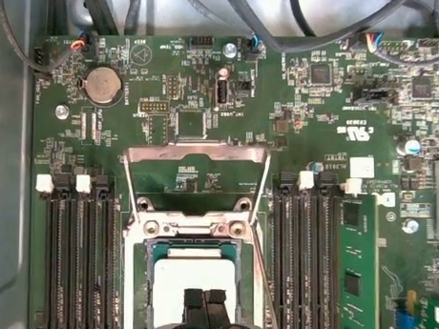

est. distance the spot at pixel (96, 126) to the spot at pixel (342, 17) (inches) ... 6.4
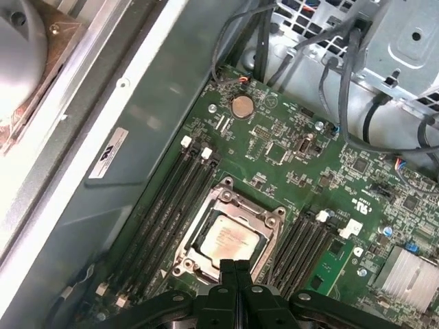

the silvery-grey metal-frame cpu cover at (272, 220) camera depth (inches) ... 9.6
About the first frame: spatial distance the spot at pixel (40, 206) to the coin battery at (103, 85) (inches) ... 3.0
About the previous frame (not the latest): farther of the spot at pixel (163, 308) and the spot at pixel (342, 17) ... spot at pixel (342, 17)
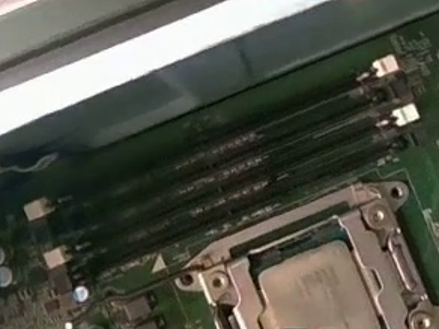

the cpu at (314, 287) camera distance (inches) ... 9.4
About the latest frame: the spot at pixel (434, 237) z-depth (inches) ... 9.6
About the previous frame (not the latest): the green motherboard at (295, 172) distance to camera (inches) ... 9.9
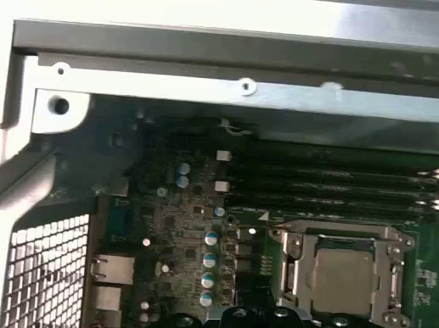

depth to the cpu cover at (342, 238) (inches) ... 9.2
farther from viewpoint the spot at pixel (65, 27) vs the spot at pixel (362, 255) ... spot at pixel (362, 255)
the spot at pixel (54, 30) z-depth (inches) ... 3.7
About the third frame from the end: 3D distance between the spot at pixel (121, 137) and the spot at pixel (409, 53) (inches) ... 7.3
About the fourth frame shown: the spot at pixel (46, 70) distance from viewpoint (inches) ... 3.8
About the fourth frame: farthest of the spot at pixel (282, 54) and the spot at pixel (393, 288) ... spot at pixel (393, 288)
